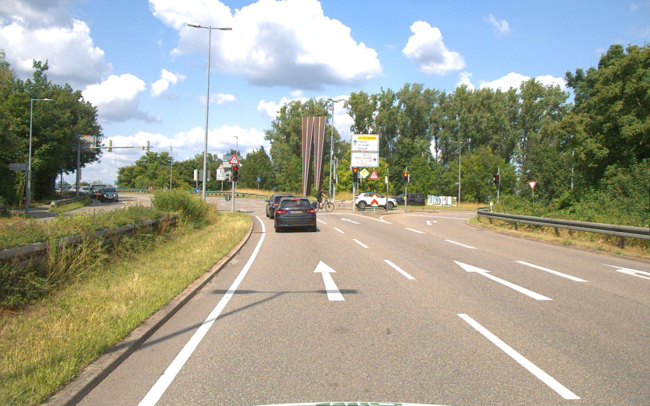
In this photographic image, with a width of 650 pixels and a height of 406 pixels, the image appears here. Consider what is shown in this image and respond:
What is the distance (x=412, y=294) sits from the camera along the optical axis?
335 inches

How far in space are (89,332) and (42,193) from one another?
65.8 meters

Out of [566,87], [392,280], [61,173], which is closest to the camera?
[392,280]

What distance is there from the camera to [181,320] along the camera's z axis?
21.7ft

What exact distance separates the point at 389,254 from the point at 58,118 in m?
44.1

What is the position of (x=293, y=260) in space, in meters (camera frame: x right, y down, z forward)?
(-0.89, 1.36, 12.97)

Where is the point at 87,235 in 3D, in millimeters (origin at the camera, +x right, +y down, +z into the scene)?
(-3966, 558, 8943)

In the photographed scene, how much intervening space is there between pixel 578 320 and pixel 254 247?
1053cm

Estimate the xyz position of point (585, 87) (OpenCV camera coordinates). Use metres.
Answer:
(17.36, -7.27, 37.21)

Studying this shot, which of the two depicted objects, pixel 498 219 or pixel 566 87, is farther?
pixel 566 87

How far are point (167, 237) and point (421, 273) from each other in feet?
24.1

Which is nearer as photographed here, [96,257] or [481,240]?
[96,257]

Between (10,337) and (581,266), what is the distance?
1130 centimetres

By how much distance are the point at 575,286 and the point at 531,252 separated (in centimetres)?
602

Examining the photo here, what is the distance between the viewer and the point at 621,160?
106ft

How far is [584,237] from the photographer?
19.0m

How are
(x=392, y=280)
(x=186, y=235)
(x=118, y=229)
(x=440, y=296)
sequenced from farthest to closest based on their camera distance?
1. (x=186, y=235)
2. (x=118, y=229)
3. (x=392, y=280)
4. (x=440, y=296)

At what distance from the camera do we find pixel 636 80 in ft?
98.5

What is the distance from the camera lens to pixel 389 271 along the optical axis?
11.0 m

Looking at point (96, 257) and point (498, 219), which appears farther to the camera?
point (498, 219)

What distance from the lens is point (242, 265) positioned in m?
11.9

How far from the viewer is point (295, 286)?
30.4ft

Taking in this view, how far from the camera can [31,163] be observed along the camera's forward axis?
149ft
